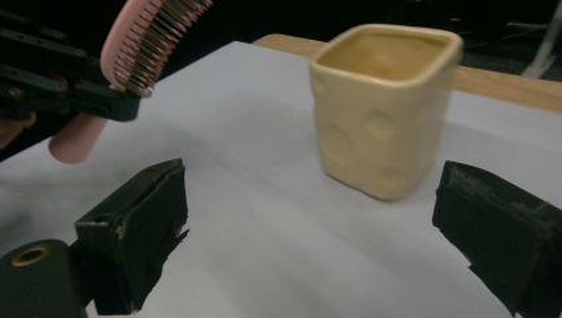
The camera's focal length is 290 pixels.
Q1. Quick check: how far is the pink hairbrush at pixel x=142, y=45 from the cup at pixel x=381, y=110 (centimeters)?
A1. About 15.2 centimeters apart.

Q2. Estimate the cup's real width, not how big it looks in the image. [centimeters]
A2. I'd say 10.2 centimeters.

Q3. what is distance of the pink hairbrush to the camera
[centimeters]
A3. That's 17.8 centimeters.

